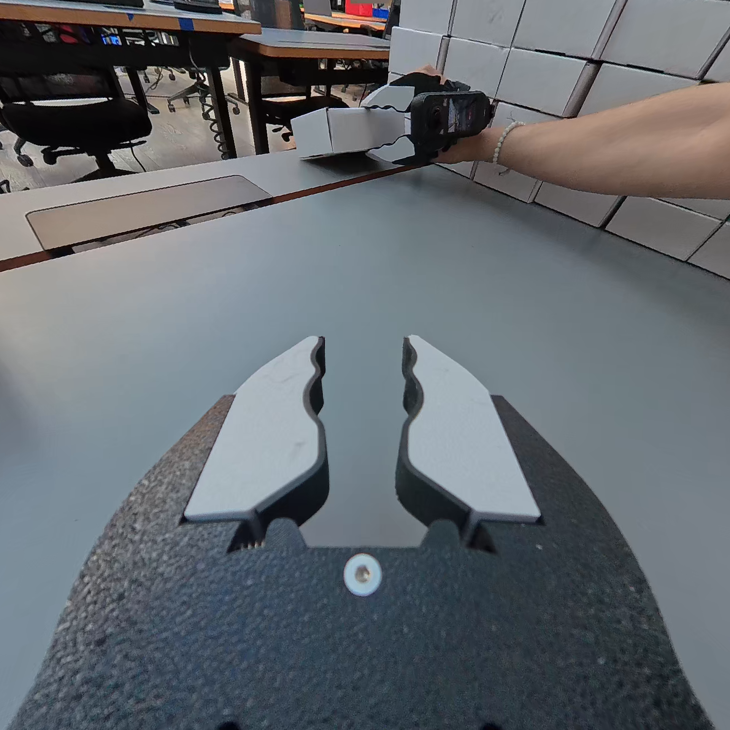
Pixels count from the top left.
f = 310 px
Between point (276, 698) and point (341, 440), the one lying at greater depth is point (341, 440).
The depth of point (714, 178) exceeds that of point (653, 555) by 119 mm.
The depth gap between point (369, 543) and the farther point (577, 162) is 193 mm.
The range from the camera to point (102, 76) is 1525 mm.
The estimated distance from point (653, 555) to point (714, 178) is 352 mm.
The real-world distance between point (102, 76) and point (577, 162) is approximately 2286 mm.
